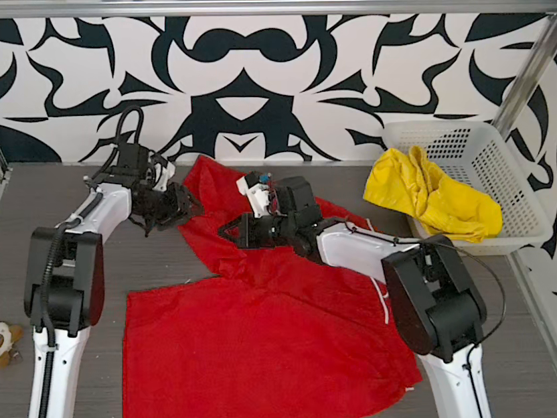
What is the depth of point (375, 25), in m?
1.019
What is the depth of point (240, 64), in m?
1.081
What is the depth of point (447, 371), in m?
0.618
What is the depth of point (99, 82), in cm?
111.1
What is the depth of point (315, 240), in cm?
80.6
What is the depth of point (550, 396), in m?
0.889
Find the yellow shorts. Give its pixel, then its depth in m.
(404, 179), 1.040 m
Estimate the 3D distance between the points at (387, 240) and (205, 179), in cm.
57.2
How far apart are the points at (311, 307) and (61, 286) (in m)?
0.490
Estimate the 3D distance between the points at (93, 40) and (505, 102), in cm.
91.5
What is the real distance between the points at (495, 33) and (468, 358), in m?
0.734
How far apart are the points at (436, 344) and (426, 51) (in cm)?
69.8
